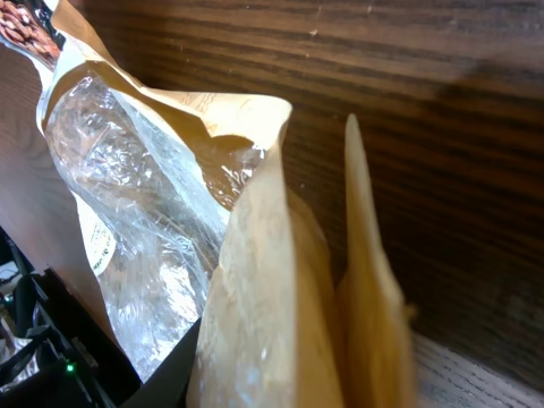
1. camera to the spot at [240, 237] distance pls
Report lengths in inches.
Approx. 2.8 inches
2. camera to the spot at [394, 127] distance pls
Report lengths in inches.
Approx. 2.9 inches
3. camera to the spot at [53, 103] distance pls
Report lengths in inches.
Approx. 4.6 inches
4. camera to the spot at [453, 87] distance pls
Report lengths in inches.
Approx. 2.5 inches
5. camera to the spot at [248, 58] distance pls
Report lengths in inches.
Approx. 3.7 inches
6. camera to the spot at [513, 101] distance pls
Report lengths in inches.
Approx. 2.3 inches
